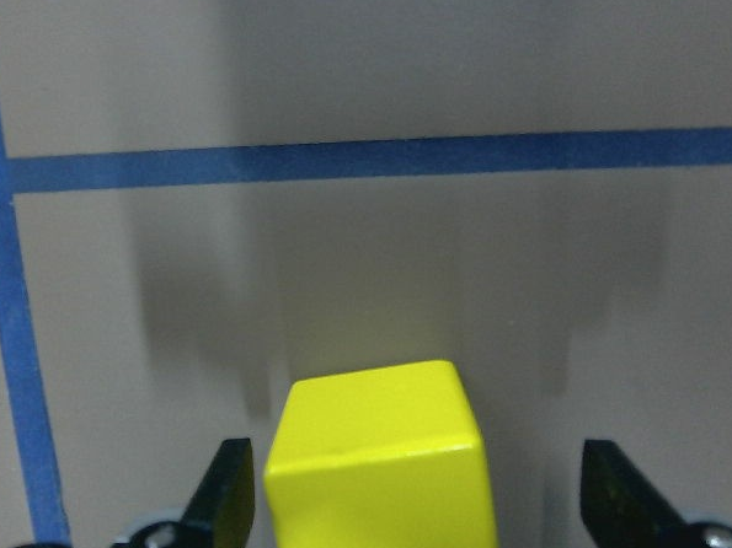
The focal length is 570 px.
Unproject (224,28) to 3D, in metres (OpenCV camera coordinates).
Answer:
(-0.039, -0.067, 0.156)

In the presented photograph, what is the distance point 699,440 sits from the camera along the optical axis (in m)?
0.183

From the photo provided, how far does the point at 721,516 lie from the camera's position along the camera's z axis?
0.616 ft

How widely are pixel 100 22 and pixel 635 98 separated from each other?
149 mm

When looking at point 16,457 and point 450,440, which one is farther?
point 16,457

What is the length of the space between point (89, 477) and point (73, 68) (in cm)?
12.7

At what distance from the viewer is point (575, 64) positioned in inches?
6.21

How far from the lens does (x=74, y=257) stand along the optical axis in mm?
168

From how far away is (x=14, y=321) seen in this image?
172 millimetres

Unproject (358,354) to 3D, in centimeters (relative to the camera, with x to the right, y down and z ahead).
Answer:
(-0.2, 2.5, 17.5)

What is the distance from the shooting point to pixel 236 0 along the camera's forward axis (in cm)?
15.5

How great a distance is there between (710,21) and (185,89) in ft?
0.476

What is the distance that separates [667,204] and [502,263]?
1.95 inches

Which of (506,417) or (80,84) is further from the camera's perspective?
(506,417)

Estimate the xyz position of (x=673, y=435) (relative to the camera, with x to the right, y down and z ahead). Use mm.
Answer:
(98, 51, 182)

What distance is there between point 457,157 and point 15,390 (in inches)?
6.01

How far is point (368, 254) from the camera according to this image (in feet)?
0.552

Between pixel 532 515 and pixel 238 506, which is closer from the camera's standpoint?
pixel 238 506

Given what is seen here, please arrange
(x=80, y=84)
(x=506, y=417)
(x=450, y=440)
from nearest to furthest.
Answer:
(x=450, y=440) < (x=80, y=84) < (x=506, y=417)

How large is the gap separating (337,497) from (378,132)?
97mm

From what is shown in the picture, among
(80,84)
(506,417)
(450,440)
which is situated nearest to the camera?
(450,440)

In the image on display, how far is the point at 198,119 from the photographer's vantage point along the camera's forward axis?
16.1cm

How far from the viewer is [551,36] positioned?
6.14 inches
